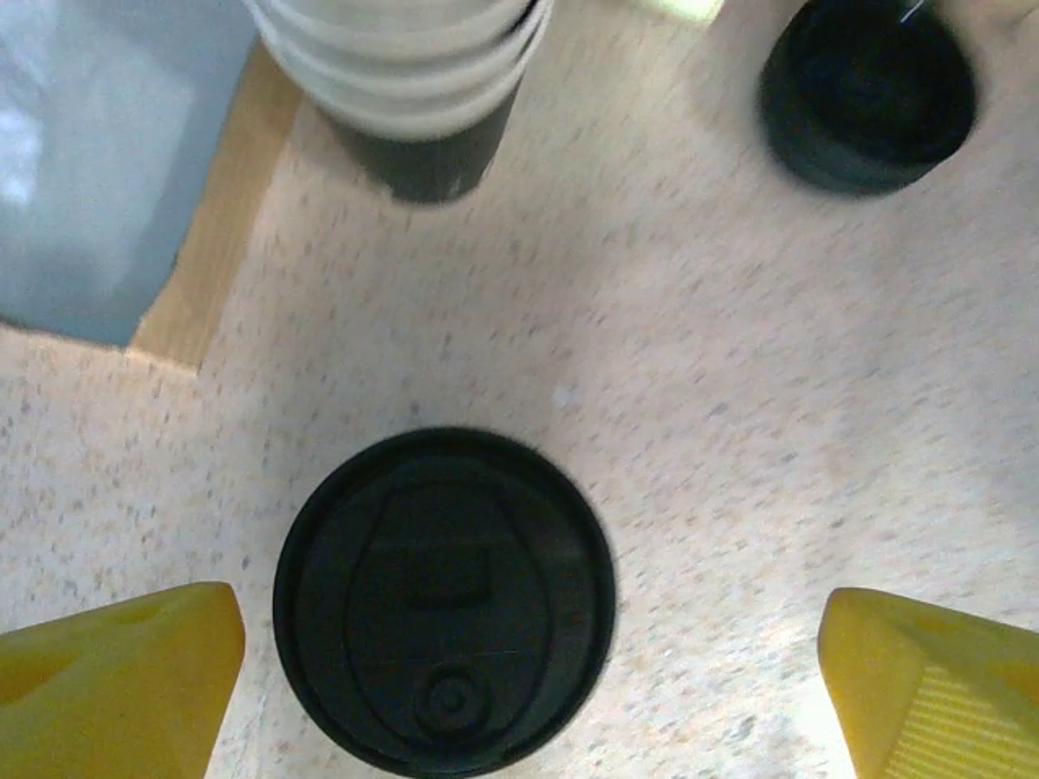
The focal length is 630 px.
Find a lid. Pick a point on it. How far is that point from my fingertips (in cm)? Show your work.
Where the fingertips would meet: at (528, 620), depth: about 9.3 cm
Lid: at (445, 596), depth: about 15.3 cm
Ahead = object depth - fingertip depth = 15.3 - 9.3 = 6.0 cm
Right of the fingertips: about -1.9 cm
Down from the fingertips: about 1.6 cm
Distance = sqrt(ahead^2 + right^2 + down^2) = sqrt(6.0^2 + (-1.9)^2 + 1.6^2) = 6.5 cm
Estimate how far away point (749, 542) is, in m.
0.280
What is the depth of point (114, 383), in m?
0.267
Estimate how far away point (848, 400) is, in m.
0.291
